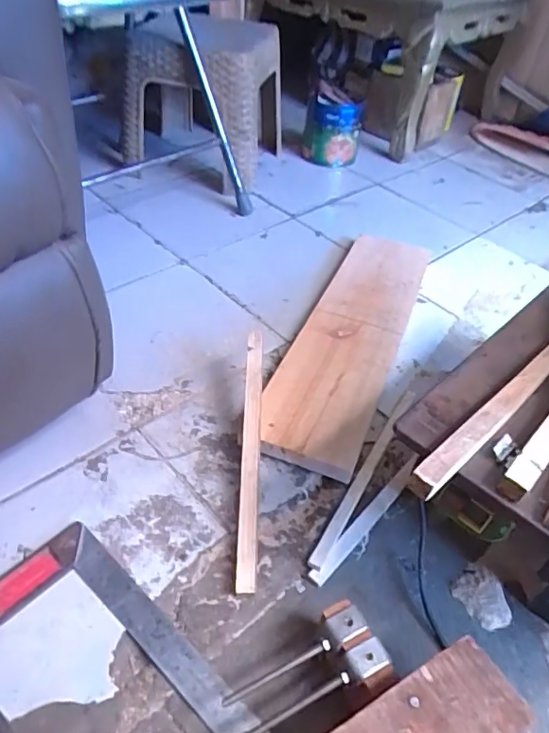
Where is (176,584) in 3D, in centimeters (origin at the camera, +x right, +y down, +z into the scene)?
(-11.0, 24.4, 59.6)

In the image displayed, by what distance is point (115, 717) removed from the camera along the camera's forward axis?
500 millimetres

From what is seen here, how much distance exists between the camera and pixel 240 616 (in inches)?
22.82

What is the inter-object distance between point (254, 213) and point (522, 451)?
90.4 cm

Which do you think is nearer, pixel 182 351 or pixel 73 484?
pixel 73 484

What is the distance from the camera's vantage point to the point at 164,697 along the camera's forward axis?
0.522 m

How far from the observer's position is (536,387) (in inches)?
20.14

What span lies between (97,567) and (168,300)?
1.627 feet

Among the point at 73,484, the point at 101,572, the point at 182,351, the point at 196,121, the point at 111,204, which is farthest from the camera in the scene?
the point at 196,121

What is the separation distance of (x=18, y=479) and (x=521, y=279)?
0.992 metres

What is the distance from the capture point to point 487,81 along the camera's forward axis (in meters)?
1.738

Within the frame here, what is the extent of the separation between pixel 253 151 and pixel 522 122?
3.317 feet

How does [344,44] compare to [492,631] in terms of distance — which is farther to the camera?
[344,44]

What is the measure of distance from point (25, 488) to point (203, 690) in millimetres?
317

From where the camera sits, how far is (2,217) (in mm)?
484

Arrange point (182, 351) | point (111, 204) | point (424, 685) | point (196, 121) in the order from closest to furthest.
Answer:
point (424, 685) < point (182, 351) < point (111, 204) < point (196, 121)

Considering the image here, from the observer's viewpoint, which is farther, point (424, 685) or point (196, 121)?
point (196, 121)

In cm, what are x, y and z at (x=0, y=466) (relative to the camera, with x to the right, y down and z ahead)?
(-35.0, 12.8, 68.0)

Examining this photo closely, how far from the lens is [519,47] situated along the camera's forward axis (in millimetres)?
1675

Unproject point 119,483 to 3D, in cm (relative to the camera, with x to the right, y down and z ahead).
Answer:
(-19.6, 14.8, 67.5)

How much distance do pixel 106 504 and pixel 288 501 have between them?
0.738ft

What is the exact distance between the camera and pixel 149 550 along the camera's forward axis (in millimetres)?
614

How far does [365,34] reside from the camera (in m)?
1.438
